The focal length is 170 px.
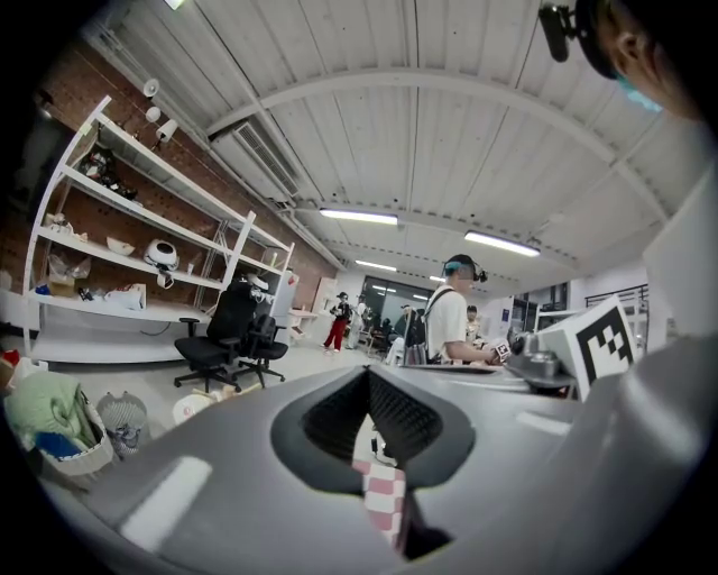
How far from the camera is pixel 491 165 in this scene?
1225mm

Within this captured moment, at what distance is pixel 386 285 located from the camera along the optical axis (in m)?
5.262

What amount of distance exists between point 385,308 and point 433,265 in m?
1.858

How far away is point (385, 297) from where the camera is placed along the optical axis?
16.675ft

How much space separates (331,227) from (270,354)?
3.019 meters

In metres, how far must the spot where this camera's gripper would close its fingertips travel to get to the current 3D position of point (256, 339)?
1.902

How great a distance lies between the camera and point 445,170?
1.525 m

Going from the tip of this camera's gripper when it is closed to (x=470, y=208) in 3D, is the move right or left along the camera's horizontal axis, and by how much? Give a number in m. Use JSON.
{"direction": "right", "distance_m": 1.467}

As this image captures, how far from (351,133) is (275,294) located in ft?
7.964

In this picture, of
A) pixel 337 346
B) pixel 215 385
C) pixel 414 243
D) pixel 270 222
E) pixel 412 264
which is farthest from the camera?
pixel 412 264

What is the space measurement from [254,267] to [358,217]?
6.416 ft

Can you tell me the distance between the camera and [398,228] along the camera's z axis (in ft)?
10.073

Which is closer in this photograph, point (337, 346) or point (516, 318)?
point (337, 346)

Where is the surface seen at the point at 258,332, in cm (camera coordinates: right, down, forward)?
(-108.7, 51.0, 158.7)

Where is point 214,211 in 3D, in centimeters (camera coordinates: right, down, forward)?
(-176.6, -88.0, 155.9)

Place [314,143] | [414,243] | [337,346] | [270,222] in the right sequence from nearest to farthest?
[314,143] < [270,222] < [414,243] < [337,346]

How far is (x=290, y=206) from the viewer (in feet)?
8.792

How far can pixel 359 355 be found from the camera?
4148 millimetres

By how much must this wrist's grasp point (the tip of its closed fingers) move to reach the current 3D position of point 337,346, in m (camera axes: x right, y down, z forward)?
(-0.603, 1.445, 3.823)

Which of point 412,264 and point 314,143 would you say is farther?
point 412,264

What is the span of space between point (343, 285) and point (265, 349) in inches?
148.02

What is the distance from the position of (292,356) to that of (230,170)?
10.188 feet

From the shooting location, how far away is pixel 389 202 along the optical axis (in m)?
2.397

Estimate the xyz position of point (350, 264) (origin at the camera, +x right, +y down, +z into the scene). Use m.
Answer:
(-0.351, -0.642, 5.304)

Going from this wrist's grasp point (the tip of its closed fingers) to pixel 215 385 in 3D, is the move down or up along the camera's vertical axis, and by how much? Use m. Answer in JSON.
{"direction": "down", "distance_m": 0.960}

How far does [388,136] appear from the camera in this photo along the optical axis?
133.0 cm

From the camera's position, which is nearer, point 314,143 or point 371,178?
point 314,143
